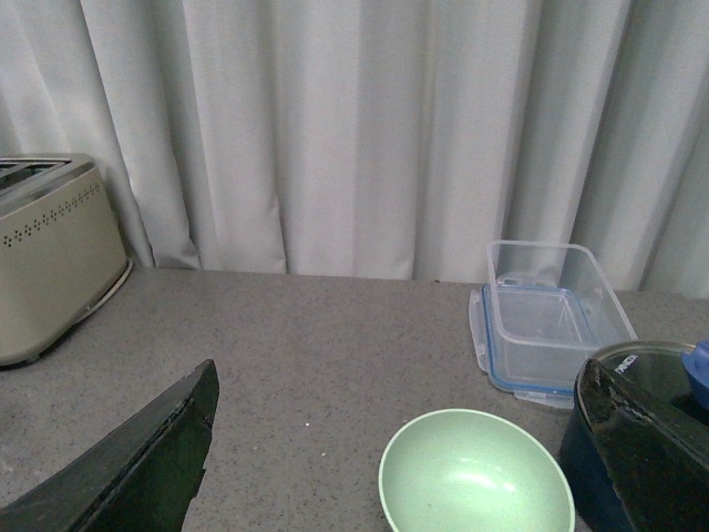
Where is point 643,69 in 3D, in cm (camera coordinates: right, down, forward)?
(32.8, -23.1, 49.8)

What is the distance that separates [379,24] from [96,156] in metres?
0.408

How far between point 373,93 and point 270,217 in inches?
8.43

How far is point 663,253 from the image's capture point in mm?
603

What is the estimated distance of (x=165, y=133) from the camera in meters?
0.566

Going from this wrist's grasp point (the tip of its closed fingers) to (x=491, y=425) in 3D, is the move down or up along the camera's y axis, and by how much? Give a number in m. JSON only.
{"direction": "down", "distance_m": 0.101}

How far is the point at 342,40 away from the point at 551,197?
0.324 metres

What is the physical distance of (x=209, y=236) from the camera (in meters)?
0.647

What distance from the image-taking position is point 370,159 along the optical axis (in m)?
0.548

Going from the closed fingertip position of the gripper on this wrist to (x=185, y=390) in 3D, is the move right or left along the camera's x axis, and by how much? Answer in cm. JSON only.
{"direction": "left", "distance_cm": 4.1}

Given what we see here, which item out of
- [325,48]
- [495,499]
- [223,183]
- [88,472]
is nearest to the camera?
[88,472]

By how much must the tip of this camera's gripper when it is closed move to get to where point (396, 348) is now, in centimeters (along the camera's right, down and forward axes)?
(4.0, 6.6, 41.2)

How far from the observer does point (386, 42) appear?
483 millimetres

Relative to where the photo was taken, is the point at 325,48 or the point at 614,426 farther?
the point at 325,48

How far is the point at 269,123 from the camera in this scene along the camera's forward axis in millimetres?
548

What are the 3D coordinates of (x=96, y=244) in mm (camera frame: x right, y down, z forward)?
(-342, -37, 580)

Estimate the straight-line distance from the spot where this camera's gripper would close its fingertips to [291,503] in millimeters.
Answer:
306

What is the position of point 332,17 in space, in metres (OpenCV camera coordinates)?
(-0.024, -0.275, 0.472)

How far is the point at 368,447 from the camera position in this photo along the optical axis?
39.7 cm

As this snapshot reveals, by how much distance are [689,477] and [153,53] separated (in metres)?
0.610

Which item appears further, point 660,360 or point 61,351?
point 61,351

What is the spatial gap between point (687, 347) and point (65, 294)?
652mm

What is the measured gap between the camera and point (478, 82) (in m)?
0.500

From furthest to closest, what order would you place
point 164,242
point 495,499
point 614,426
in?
point 164,242 > point 495,499 > point 614,426

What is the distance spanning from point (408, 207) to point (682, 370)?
0.342m

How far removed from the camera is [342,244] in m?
0.619
